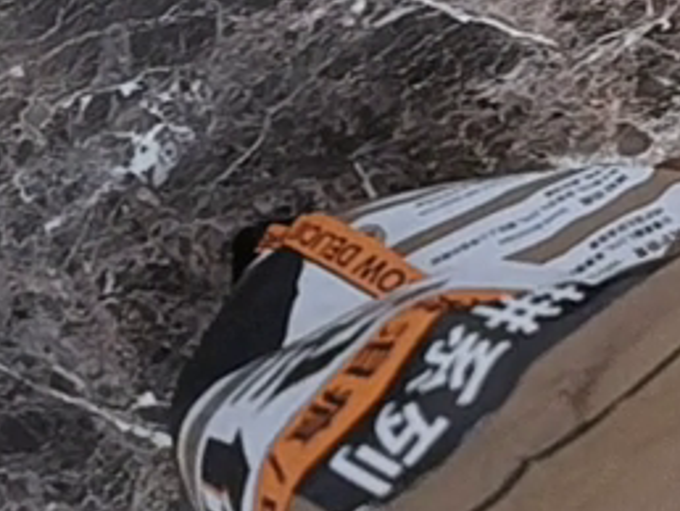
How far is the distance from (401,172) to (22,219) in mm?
179

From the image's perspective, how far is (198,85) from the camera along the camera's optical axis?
1.349 ft

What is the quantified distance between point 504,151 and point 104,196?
0.183 metres

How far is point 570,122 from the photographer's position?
39.4cm

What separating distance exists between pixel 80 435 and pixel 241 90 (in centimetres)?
17.4

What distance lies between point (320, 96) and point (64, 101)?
12.3cm

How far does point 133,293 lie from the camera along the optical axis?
40.2 cm

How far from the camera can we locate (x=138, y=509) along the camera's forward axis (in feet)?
1.277

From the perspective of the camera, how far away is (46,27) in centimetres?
42.2

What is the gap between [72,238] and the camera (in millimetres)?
408

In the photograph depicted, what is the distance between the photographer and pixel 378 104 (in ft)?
1.321

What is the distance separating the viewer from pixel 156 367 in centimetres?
39.6

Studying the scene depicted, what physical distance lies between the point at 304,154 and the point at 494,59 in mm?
96

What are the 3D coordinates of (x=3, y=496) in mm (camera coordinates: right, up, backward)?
(-158, -113, -395)

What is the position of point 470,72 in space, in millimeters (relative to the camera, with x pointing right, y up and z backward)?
(59, 83, -401)

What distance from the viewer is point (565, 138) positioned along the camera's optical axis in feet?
1.288

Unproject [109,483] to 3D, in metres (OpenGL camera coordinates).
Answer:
(-0.104, -0.103, -0.392)
